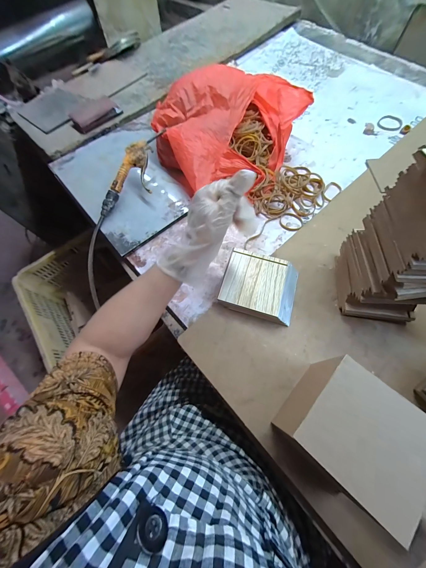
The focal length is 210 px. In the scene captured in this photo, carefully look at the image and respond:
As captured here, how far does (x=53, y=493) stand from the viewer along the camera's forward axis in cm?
14.6

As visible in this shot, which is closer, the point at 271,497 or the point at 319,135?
the point at 271,497

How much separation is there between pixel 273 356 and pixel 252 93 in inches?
22.67

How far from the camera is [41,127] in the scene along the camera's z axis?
63.8cm

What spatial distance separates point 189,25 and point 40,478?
139.4 cm

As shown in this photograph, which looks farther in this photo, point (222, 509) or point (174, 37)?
point (174, 37)

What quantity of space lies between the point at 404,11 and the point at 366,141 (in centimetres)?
127.3

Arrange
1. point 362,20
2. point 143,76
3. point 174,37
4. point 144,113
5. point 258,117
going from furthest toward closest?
1. point 362,20
2. point 174,37
3. point 143,76
4. point 144,113
5. point 258,117

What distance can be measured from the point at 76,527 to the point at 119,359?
0.581ft

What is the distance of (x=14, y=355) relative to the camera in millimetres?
1120

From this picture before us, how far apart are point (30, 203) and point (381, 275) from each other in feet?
4.268

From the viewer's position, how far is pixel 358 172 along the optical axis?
1.660ft

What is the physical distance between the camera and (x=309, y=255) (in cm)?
42.4

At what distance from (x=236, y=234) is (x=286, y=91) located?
0.337m

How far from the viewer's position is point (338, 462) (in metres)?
0.203

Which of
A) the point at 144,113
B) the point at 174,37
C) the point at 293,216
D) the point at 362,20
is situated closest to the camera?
the point at 293,216

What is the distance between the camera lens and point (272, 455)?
0.294 metres

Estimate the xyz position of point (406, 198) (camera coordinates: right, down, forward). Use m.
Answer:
(0.226, -0.100, 0.247)

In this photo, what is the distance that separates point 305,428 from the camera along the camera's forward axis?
214 mm

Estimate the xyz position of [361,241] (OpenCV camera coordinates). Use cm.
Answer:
(22.6, -6.4, 32.1)

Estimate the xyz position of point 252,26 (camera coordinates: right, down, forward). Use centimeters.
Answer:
(14.8, -96.6, 79.1)

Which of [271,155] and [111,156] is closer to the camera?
[271,155]

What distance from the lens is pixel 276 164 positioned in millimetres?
496
